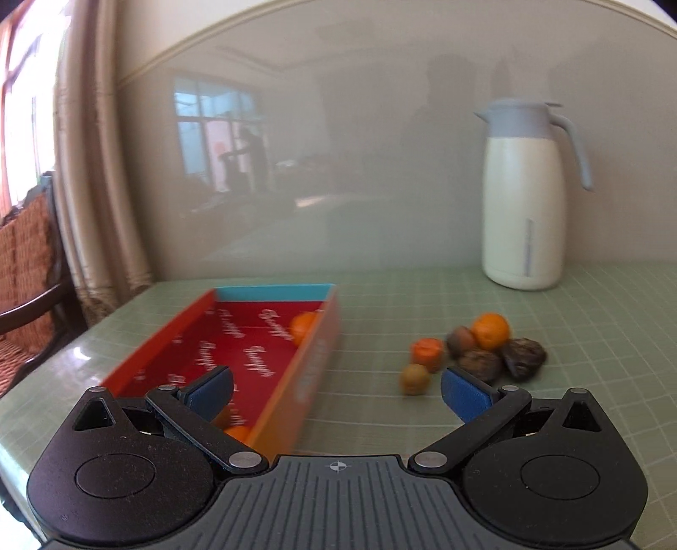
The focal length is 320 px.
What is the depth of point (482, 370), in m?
0.238
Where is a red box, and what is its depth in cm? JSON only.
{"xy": [178, 339], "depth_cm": 32.2}
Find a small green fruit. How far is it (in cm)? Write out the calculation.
Position in the image: (416, 379)
Opposite edges: (399, 377), (430, 383)
Apparent size = sqrt((430 - 399)**2 + (383 - 377)**2) = 32 px
Actual size ~ 2.6 cm
Depth = focal length * actual size / apparent size = 320 * 2.6 / 32 = 26.0 cm
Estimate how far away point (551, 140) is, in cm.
31.6
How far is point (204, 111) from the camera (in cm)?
53.0
